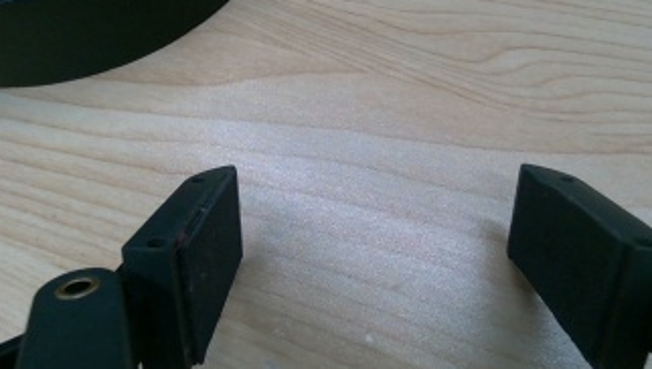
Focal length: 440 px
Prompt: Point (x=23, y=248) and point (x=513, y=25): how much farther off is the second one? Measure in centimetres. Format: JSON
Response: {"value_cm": 2.4}

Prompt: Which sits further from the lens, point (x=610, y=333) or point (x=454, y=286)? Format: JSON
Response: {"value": "point (x=454, y=286)"}

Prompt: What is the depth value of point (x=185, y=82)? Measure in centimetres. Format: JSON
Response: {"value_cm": 13.5}

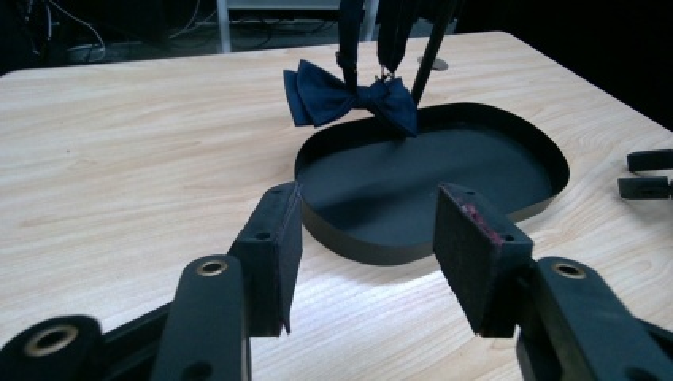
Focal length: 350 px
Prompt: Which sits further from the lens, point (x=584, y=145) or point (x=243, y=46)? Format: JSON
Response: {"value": "point (x=243, y=46)"}

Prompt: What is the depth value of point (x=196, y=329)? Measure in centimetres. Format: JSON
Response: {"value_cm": 5.3}

